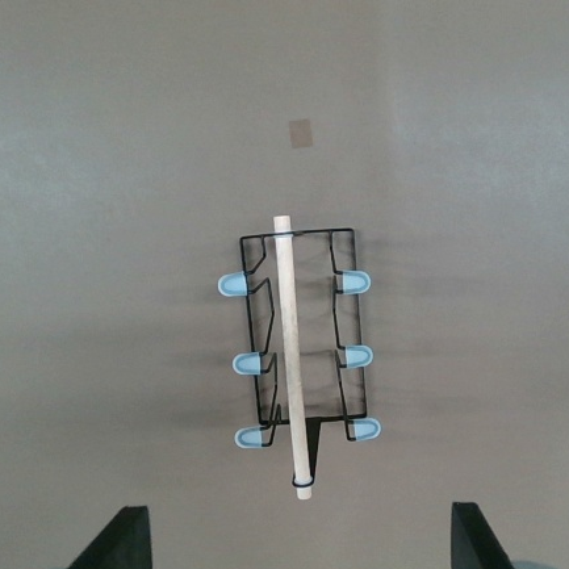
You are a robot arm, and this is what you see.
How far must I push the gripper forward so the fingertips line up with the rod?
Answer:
~0.291 m
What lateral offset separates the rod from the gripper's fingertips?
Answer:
0.020 m to the left
